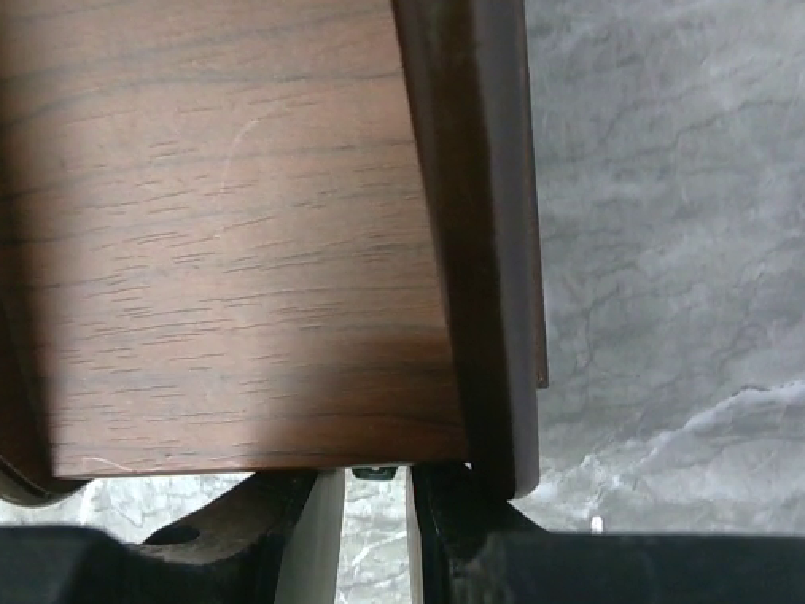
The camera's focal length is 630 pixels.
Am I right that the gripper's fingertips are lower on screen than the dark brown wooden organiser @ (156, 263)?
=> Yes.
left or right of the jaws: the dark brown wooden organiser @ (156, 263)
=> Left.
